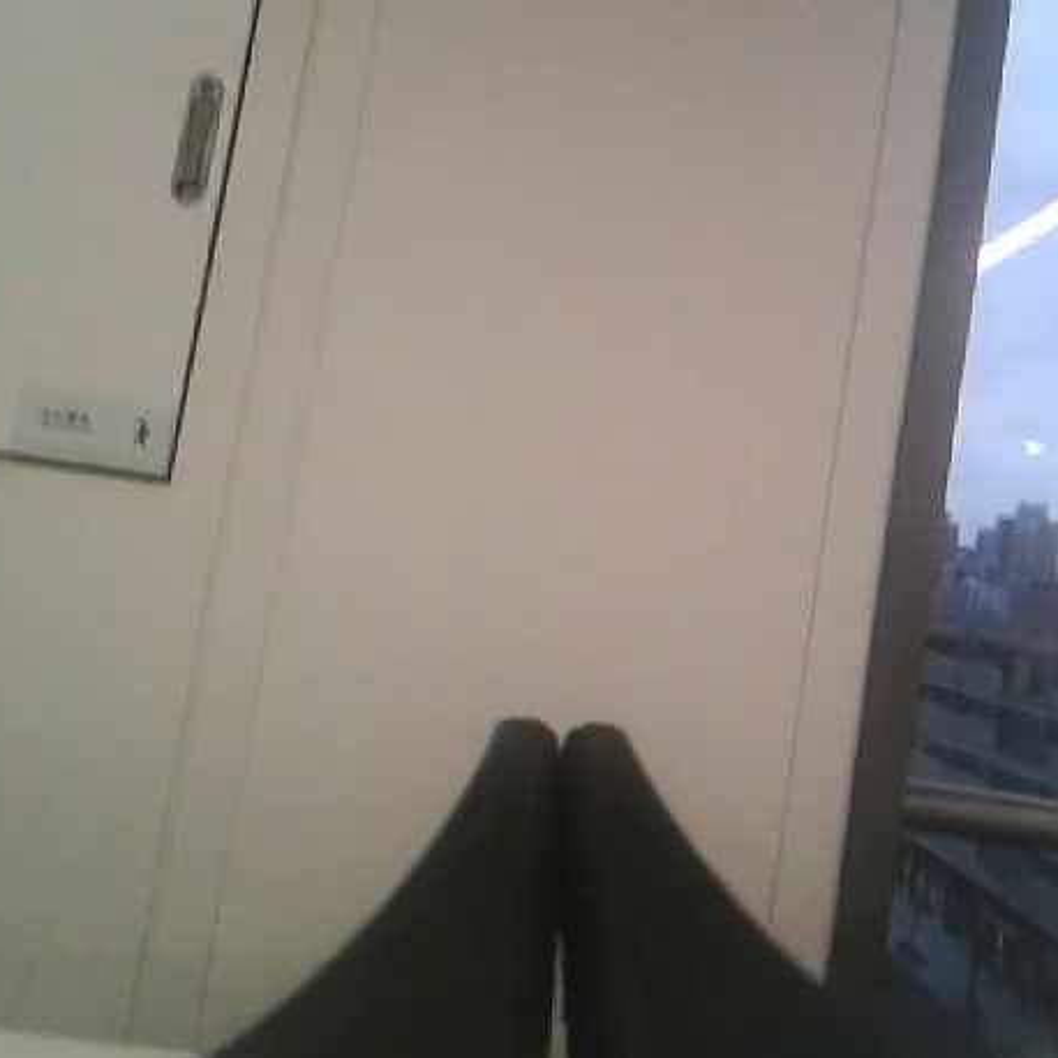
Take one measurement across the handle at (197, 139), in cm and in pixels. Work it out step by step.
Physical size ≈ 13.9 cm
Opposite edges: (184, 205), (210, 76)
Size in the image = √((210 − 184)² + (205 − 76)²) = 132 px
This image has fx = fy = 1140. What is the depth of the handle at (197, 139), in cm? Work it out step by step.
Distance = focal length × physical size / size in the image = 1140 × 13.9 / 132 = 120.0 cm
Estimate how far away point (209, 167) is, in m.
1.158
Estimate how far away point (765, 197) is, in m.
1.183
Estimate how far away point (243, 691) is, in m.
1.065
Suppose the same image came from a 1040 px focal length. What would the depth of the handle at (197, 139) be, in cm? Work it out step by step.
Distance = focal length × physical size / size in the image = 1040 × 13.9 / 132 = 109.5 cm
